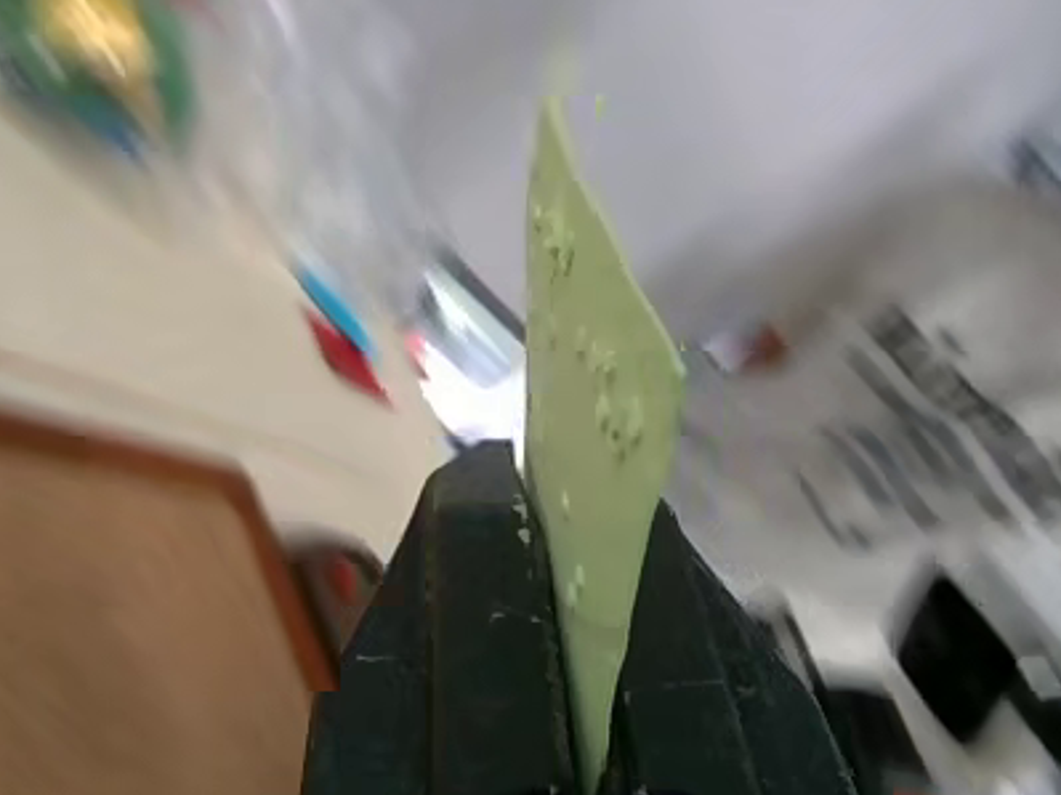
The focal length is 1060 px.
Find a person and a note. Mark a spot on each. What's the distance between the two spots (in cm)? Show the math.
Person: pixel (1011, 421), depth ≈ 95.0 cm
Note: pixel (599, 354), depth ≈ 6.8 cm
Gap across the image ≈ 52.5 cm
Depth gap = 95.0 - 6.8 = 88.2 cm
Distance = √(gap across the image² + depth gap²) = √(52.5² + 88.2²) = 102.6 cm
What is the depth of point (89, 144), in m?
0.449
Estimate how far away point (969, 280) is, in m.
0.978
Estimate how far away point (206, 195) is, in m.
0.510
